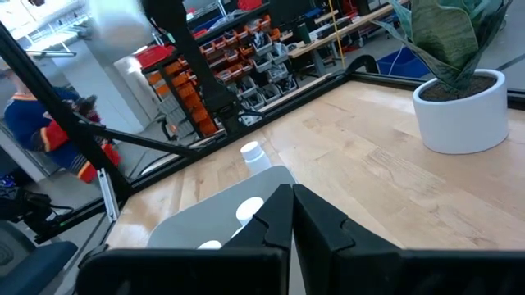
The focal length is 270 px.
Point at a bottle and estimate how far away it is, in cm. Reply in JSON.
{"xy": [257, 162], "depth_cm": 46.8}
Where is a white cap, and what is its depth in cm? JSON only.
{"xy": [250, 206], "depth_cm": 30.2}
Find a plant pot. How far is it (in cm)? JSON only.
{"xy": [463, 124], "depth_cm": 30.8}
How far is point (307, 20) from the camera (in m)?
2.983
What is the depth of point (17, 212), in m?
0.707
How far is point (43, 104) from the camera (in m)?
0.641
